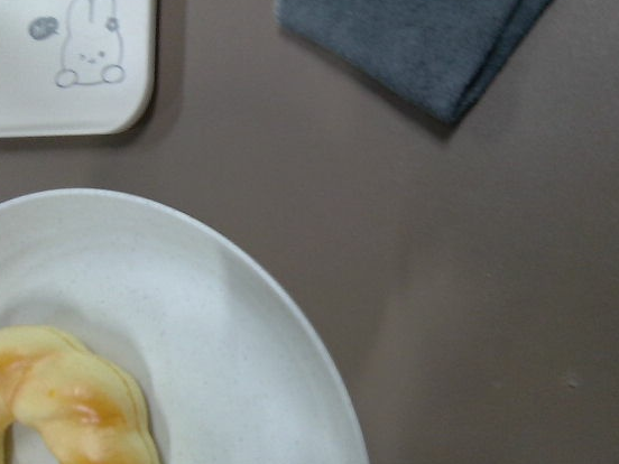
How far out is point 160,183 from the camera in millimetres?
328

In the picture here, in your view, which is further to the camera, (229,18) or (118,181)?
(118,181)

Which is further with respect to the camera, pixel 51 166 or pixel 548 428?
pixel 51 166

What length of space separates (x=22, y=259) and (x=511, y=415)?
22.5cm

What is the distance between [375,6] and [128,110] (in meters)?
0.16

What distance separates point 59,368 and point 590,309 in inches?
8.80

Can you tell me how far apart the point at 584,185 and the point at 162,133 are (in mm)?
242

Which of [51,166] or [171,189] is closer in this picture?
[171,189]

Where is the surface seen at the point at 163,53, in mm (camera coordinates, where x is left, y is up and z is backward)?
(92, 112, -328)

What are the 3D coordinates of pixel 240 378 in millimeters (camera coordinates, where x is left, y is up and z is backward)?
(24, -50, -179)

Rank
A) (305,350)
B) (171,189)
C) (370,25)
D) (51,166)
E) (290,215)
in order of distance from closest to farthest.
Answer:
(305,350) → (370,25) → (290,215) → (171,189) → (51,166)

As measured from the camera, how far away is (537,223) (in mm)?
245

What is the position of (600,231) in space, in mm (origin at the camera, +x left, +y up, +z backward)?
(-134, 0, -235)

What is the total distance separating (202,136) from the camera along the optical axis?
0.32 meters

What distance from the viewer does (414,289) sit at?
0.27 meters

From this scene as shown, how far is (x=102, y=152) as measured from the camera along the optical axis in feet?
1.14

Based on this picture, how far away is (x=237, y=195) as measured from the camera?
307mm

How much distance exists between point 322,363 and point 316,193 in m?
0.14

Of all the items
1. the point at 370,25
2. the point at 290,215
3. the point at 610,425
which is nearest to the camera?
the point at 610,425

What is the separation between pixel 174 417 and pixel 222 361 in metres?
0.03

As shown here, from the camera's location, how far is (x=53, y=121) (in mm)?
345

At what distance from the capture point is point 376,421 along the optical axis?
273 mm

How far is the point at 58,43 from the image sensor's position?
0.34m
